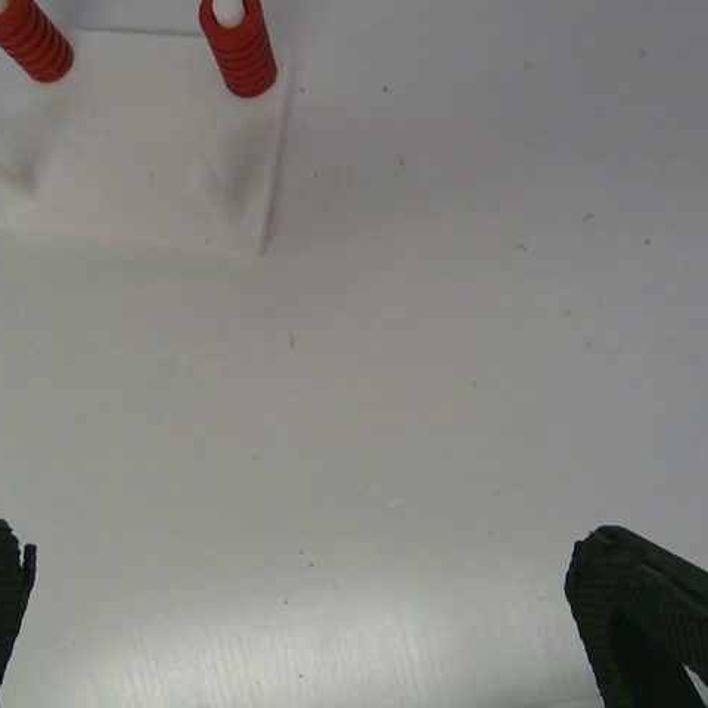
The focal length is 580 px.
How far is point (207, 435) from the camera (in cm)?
31.8
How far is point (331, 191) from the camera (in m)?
0.32
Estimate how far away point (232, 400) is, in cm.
31.8
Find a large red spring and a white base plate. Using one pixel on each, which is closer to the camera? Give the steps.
Large red spring: at (239, 47), depth ≈ 28.0 cm
White base plate: at (115, 136), depth ≈ 33.4 cm
Compare the depths: 28.0 < 33.4
Closer: large red spring
